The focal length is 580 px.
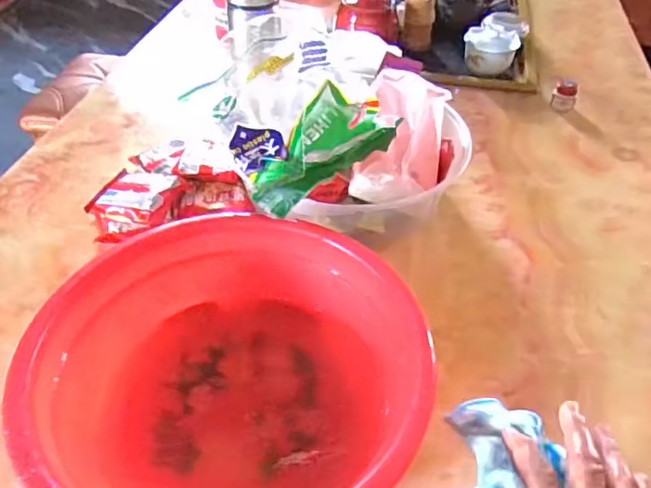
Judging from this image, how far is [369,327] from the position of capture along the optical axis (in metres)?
0.52

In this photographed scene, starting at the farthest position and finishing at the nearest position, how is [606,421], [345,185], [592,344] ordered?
[345,185]
[592,344]
[606,421]

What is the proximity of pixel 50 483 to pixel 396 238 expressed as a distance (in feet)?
1.43

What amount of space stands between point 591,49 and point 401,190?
0.70 m

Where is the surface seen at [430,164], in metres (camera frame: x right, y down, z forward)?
(0.122, -0.093, 0.679)

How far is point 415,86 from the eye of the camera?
668 millimetres

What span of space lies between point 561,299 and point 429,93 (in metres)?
0.27

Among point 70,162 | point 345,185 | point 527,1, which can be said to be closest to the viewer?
point 345,185

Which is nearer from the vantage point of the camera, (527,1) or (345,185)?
(345,185)

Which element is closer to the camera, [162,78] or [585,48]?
[162,78]

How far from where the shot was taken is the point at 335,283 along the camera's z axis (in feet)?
1.77

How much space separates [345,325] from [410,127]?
0.25m

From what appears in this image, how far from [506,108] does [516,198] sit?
0.785ft

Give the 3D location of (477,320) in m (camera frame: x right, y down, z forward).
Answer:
(0.156, 0.079, 0.598)

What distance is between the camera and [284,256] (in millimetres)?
560

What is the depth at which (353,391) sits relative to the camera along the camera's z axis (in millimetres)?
518

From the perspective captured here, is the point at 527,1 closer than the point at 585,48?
No

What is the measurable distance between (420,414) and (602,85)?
81.2 cm

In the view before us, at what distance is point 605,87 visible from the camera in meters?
0.99

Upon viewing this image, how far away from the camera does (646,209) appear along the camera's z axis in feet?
2.45

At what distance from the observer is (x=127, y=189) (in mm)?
686

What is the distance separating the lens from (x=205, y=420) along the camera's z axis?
50.2cm

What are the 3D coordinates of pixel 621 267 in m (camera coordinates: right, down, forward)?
(0.338, 0.027, 0.664)
